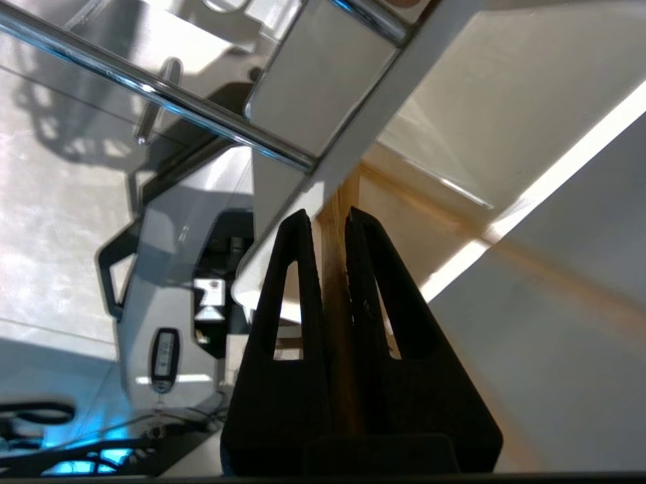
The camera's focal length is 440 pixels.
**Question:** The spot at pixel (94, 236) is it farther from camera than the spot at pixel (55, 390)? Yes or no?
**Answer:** No

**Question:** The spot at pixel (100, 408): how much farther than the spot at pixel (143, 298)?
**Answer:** About 56.3 cm

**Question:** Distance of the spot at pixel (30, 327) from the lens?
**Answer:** About 95.3 cm

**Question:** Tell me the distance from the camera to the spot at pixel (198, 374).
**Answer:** About 74.2 cm

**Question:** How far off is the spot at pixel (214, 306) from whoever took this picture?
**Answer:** About 70.0 cm

